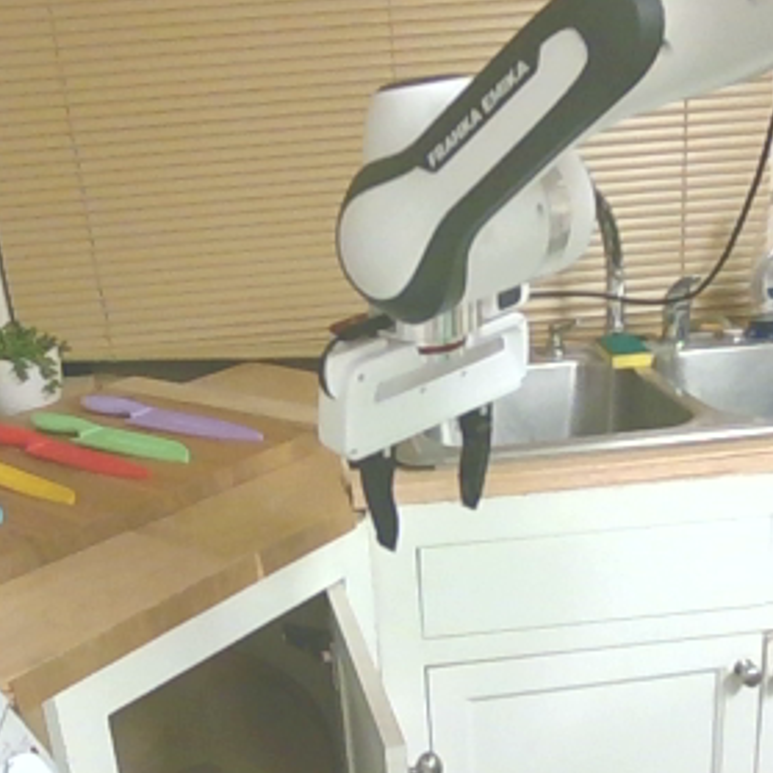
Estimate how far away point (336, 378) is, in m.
0.790
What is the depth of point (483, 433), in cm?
91.0
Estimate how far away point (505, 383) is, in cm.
89.5
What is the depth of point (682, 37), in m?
0.522
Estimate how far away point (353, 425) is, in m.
0.802
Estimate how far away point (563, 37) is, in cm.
54.0
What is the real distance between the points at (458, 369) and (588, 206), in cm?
18.5
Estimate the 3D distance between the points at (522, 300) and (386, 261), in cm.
22.9
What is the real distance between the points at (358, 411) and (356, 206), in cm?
18.0
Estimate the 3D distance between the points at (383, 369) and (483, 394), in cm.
11.4
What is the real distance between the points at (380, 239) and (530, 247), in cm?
10.2
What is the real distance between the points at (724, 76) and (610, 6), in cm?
7.1
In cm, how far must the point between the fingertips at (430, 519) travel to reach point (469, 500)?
4.0
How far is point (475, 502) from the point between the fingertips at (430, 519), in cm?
4.3
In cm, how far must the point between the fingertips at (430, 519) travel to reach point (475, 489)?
4.6
